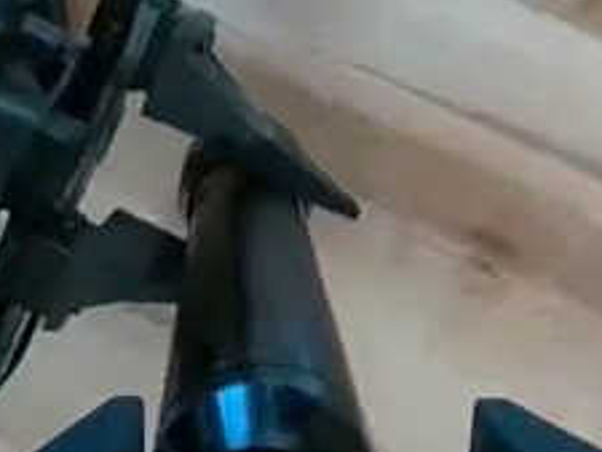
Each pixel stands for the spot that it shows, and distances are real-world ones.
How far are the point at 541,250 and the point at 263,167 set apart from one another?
12.0cm

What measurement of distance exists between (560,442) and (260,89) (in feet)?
0.86

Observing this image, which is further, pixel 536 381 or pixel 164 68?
pixel 536 381

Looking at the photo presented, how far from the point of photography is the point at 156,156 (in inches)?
13.87

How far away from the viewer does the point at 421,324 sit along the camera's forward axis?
1.104 feet

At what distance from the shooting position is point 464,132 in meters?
0.32

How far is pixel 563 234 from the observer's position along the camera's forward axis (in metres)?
0.32

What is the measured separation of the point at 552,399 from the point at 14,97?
0.23m

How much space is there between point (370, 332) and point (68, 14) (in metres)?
0.18

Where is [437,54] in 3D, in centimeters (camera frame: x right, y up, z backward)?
(4.9, 6.1, -32.2)

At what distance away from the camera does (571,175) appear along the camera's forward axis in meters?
0.32

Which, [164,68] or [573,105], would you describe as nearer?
[164,68]

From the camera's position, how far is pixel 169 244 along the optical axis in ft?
0.93

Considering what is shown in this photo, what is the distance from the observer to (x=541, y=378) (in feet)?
1.08

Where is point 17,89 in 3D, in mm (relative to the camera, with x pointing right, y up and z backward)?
(-71, 34, -215)

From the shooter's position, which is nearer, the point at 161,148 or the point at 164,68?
the point at 164,68

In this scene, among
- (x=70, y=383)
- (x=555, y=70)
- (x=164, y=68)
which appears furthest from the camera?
(x=70, y=383)

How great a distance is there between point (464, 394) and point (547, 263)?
0.06m

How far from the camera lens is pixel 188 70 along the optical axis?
247 mm

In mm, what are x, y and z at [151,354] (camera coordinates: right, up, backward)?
(-65, -55, -367)

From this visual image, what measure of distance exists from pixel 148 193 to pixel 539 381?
0.558ft

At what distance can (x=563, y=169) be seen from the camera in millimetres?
317

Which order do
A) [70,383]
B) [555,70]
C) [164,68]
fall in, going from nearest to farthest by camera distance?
1. [164,68]
2. [555,70]
3. [70,383]
